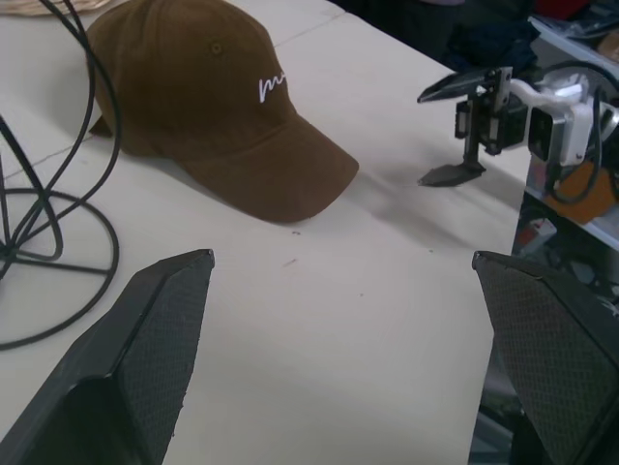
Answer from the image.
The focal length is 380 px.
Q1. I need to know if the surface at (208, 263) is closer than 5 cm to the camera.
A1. No.

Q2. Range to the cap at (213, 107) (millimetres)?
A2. 303 mm.

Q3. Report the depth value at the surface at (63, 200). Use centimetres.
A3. 27.8 cm.

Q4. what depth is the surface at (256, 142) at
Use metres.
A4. 0.330 m.

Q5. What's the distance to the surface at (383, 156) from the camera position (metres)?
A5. 0.432 m.

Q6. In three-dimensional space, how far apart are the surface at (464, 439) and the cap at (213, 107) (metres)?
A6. 0.308 m.

